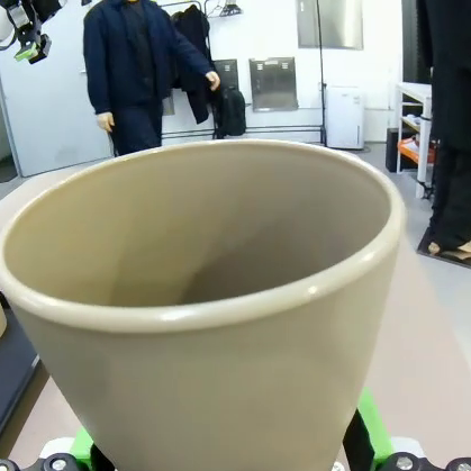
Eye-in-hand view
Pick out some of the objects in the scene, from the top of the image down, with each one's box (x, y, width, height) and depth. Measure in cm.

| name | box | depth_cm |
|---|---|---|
| black jacket | [172, 6, 39, 118] | 302.3 |
| black backpack | [214, 87, 32, 52] | 343.4 |

